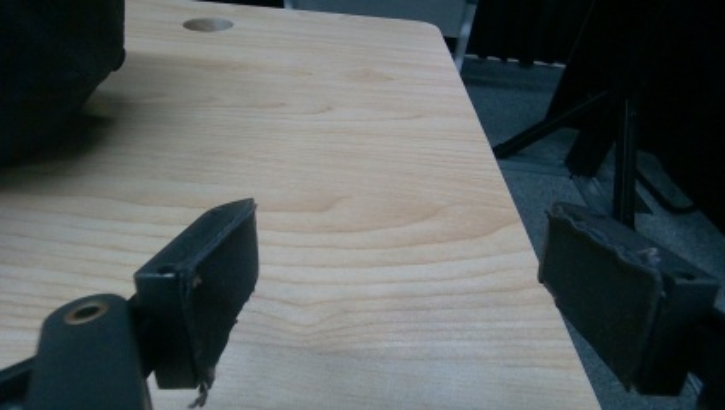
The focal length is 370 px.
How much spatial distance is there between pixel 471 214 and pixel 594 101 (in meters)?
1.13

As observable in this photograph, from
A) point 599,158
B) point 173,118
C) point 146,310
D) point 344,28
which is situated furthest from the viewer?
point 599,158

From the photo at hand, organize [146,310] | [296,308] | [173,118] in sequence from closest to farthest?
[146,310] < [296,308] < [173,118]

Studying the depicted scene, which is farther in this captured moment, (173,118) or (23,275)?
(173,118)

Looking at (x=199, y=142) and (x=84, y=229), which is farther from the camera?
(x=199, y=142)

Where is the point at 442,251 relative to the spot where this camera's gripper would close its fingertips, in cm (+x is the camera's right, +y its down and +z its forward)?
(2.8, 1.5, 5.8)

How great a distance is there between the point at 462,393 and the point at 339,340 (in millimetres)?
45

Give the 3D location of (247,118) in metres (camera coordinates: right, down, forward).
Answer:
(-0.076, -0.057, 0.247)

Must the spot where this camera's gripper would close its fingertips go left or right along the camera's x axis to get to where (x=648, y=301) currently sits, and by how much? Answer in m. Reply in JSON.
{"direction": "right", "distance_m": 0.040}

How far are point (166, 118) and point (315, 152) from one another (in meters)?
0.10

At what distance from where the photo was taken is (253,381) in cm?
12.0

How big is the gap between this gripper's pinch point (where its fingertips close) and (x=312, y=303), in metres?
0.05

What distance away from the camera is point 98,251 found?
0.15m

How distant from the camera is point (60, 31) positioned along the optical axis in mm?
158

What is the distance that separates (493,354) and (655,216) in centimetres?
131.2

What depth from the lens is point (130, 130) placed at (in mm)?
225

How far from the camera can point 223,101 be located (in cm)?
26.3

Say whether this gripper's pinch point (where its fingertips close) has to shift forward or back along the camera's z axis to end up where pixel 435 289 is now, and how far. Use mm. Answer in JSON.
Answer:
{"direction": "forward", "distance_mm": 41}

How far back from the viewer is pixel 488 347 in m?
0.14

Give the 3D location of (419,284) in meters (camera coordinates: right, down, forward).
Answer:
(0.024, 0.033, 0.155)

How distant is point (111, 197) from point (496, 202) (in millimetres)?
195

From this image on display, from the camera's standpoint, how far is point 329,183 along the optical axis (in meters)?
0.20

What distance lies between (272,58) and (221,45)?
0.06 meters

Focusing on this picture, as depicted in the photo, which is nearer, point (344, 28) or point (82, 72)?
point (82, 72)

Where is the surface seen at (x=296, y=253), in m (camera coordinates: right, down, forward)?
(-0.028, 0.021, 0.162)

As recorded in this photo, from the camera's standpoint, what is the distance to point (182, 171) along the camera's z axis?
199 millimetres

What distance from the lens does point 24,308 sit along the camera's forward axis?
0.435ft
